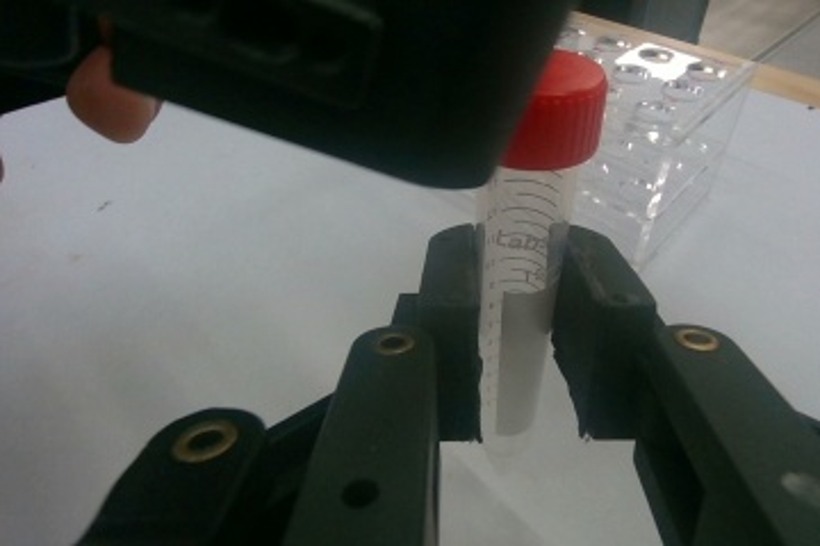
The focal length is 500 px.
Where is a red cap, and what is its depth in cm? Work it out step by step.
Location: (559, 130)
Endpoints: (543, 168), (591, 63)
Size in the image = √((591 - 543)² + (168 - 63)²) = 115 px
Real size ≈ 1.7 cm
Distance = focal length × real size / size in the image = 500 × 1.7 / 115 = 7.4 cm
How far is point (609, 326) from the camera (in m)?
0.08
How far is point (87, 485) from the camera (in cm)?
16.3
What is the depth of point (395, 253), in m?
0.24
